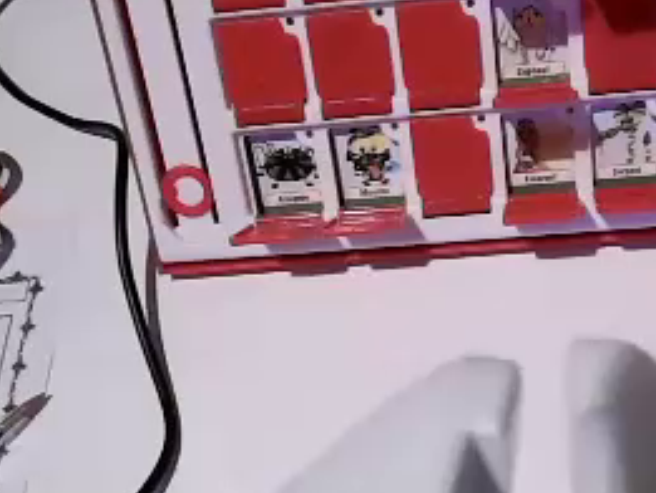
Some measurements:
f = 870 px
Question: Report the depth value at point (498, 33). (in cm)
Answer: 29.2

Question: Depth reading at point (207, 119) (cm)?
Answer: 32.3

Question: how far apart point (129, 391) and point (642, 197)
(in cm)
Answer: 20.1

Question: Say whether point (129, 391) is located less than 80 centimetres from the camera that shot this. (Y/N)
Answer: Y

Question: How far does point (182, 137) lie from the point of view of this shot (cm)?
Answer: 32.8

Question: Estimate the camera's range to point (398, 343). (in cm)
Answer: 31.7

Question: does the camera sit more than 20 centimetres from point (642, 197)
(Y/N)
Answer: Y

